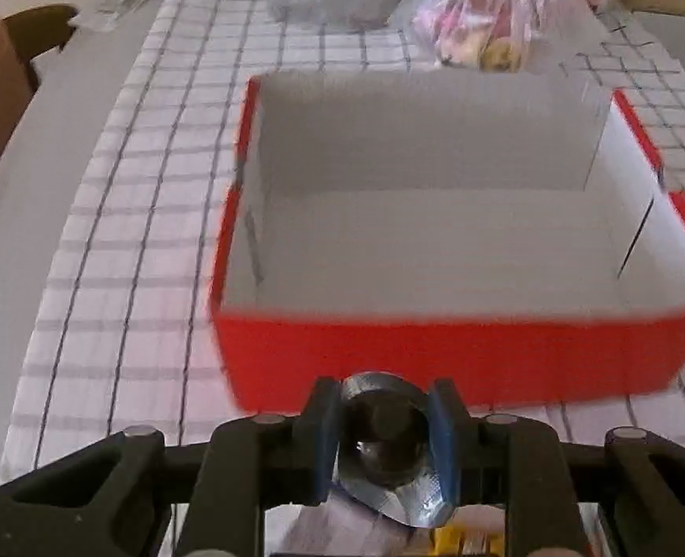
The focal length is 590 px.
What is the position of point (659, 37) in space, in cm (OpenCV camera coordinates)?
(48.0, -36.6, 75.0)

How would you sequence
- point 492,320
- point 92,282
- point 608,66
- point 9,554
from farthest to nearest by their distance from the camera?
1. point 608,66
2. point 92,282
3. point 492,320
4. point 9,554

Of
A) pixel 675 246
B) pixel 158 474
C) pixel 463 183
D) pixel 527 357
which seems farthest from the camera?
pixel 463 183

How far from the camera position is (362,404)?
130 millimetres

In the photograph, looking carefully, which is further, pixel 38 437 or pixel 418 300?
pixel 418 300

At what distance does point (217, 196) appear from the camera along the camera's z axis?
1.521 feet

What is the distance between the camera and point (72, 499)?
8.0cm

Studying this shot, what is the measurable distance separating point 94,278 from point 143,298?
0.047 m

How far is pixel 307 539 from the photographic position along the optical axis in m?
0.275

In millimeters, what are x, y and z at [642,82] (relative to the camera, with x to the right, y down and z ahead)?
(351, -229, 600)

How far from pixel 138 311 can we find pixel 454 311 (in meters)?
0.216

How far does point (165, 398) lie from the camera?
348 millimetres

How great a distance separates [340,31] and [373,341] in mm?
499

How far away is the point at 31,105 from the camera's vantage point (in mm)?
567

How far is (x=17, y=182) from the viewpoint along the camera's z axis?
1.582ft

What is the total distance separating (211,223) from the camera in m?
0.444

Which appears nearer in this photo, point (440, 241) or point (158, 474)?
point (158, 474)

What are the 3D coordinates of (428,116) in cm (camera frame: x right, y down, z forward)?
(6.2, -11.9, 41.8)

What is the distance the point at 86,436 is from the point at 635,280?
1.237 ft

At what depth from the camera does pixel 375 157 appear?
44.3cm

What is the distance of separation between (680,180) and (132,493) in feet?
1.791

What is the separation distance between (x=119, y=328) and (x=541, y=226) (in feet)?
1.054

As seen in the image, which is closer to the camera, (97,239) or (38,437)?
(38,437)
